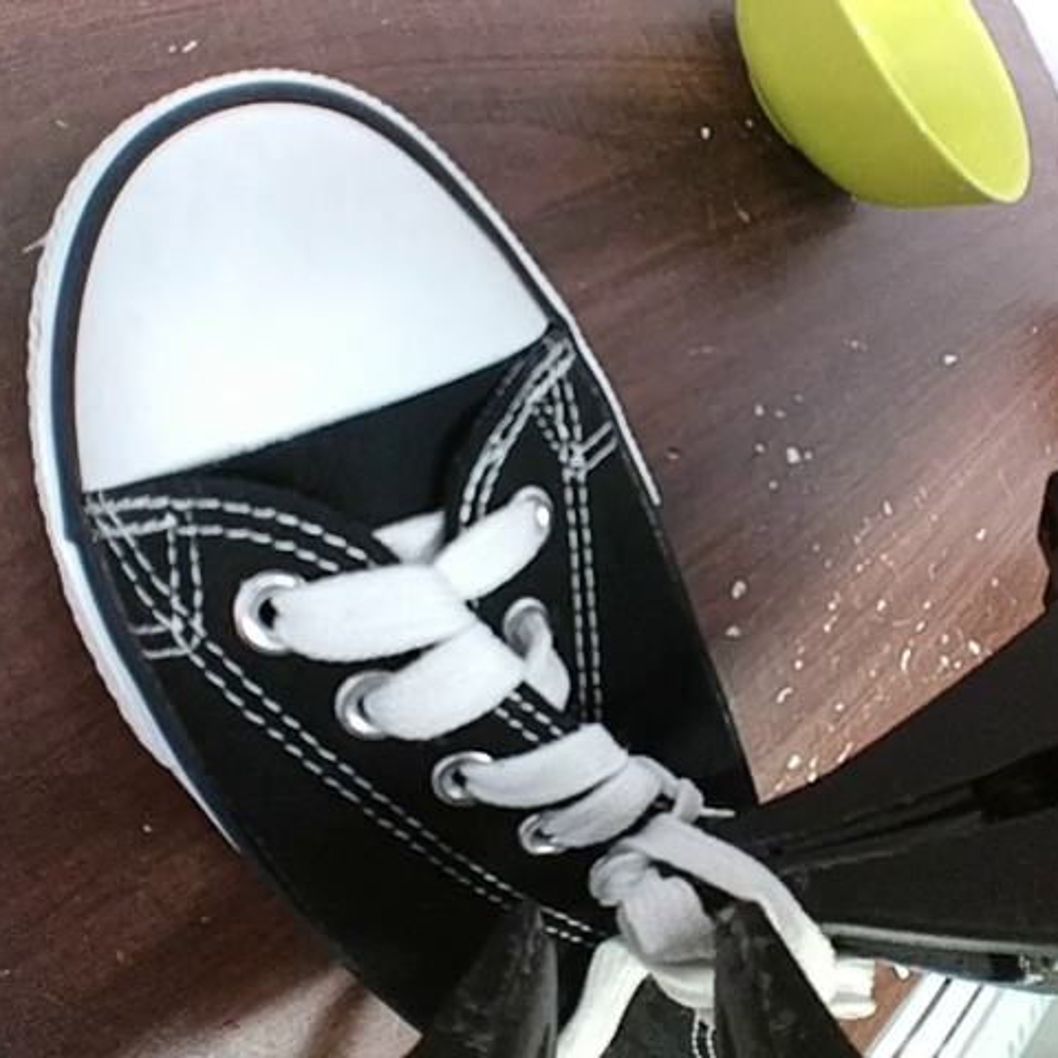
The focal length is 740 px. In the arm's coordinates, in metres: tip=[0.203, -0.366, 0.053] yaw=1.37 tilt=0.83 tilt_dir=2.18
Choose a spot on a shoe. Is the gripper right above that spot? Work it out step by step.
Shoe: pixel (378, 596)
Spot straight below the gripper: (578, 906)
Error right in the picture ≈ -0.035 m
Error up in the picture ≈ 0.046 m
Picture right, in the arm's axes = (cos(yaw), sin(yaw)) = (cos(1.37), sin(1.37)) = (0.199, 0.980)
Picture up, in the arm's axes = (-sin(yaw), cos(yaw)) = (-0.980, 0.199)
Move = error right * picture right + error up * picture up = -0.035 * (0.199, 0.980) + 0.046 * (-0.980, 0.199) = (-0.052, -0.025) m
Goal = tip + move = (0.203, -0.366) + (-0.052, -0.025) = (0.151, -0.391) m
Distance to move = sqrt((-0.052)^2 + (-0.025)^2) = 0.058 m
Lined up (within 0.02 m)? 0.058 >= 0.02, so no
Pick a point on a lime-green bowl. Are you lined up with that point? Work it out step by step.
Lime-green bowl: pixel (891, 93)
Spot straight below the gripper: (578, 906)
Error right in the picture ≈ 0.065 m
Error up in the picture ≈ 0.166 m
Picture right, in the arm's axes = (cos(yaw), sin(yaw)) = (cos(1.37), sin(1.37)) = (0.199, 0.980)
Picture up, in the arm's axes = (-sin(yaw), cos(yaw)) = (-0.980, 0.199)
Move = error right * picture right + error up * picture up = 0.065 * (0.199, 0.980) + 0.166 * (-0.980, 0.199) = (-0.150, 0.097) m
Goal = tip + move = (0.203, -0.366) + (-0.150, 0.097) = (0.053, -0.269) m
Distance to move = sqrt((-0.150)^2 + 0.097^2) = 0.179 m
Lined up (within 0.02 m)? 0.179 >= 0.02, so no
